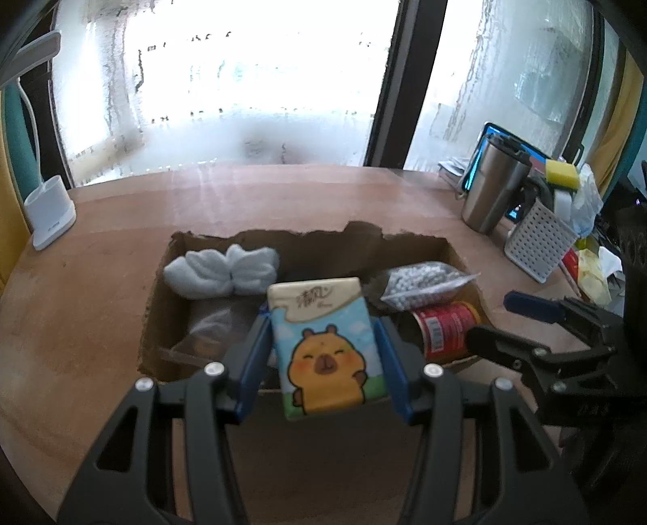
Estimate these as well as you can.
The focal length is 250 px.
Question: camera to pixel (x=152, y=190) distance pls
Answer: About 32.9 centimetres

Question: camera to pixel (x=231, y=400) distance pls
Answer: About 6.8 centimetres

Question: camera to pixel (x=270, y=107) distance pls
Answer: About 39.8 centimetres

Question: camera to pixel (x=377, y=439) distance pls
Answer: About 15.5 centimetres

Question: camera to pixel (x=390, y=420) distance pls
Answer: About 16.6 centimetres

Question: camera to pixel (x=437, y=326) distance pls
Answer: About 16.5 centimetres

